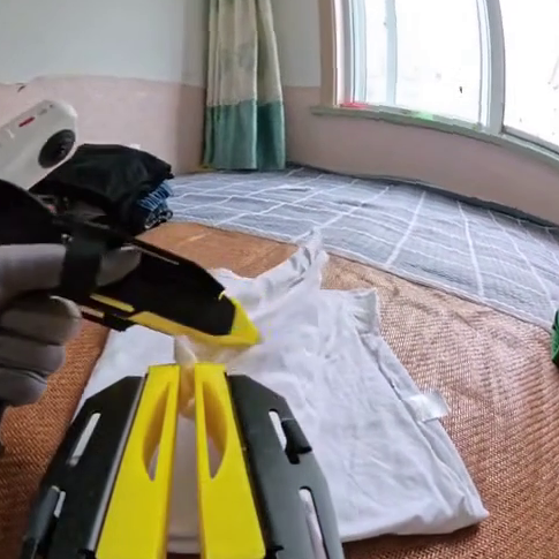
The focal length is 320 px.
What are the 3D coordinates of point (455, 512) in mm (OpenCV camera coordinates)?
(181, 196, 235)

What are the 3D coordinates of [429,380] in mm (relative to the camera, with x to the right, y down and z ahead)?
(215, 127, 425)

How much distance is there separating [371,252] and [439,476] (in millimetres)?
654

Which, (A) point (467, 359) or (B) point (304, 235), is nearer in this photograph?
(A) point (467, 359)

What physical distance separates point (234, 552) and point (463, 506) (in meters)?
0.311

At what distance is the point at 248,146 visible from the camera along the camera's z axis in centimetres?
237.6

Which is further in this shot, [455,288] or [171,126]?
[171,126]

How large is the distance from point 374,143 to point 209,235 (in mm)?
1946

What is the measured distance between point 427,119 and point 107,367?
251.8cm

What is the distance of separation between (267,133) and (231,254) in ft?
6.426

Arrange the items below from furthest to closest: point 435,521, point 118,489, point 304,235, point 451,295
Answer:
1. point 304,235
2. point 451,295
3. point 435,521
4. point 118,489

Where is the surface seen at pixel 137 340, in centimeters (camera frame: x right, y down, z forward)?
(-17.8, 7.2, 37.7)

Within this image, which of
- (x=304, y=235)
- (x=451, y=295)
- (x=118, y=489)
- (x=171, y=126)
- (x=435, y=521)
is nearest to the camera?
(x=118, y=489)

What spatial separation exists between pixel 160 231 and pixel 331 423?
2.422ft

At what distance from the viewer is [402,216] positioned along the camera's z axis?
1.403 meters

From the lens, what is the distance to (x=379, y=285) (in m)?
0.685

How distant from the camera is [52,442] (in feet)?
0.787

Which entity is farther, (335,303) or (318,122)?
(318,122)

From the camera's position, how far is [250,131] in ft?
7.669

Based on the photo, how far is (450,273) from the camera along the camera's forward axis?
2.725 feet

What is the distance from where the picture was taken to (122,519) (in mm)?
50

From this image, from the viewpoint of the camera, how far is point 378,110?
2.278 m

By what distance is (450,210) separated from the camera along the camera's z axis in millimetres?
1754
